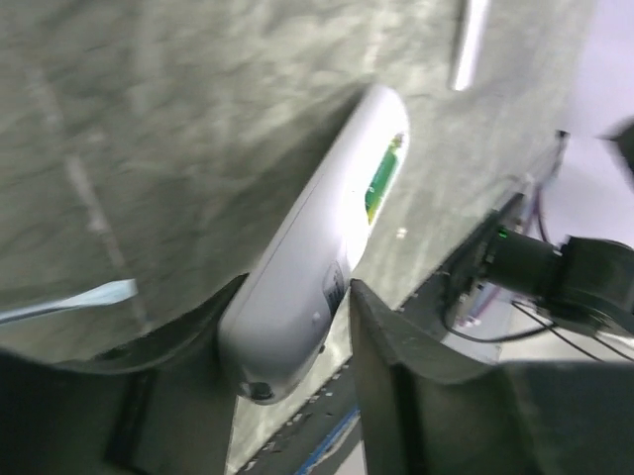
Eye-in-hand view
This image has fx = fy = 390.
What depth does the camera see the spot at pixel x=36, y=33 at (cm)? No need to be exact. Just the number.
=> 9
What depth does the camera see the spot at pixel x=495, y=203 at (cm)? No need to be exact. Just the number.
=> 42
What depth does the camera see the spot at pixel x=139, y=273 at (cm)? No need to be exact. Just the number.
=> 13
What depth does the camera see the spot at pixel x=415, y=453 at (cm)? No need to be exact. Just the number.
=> 6
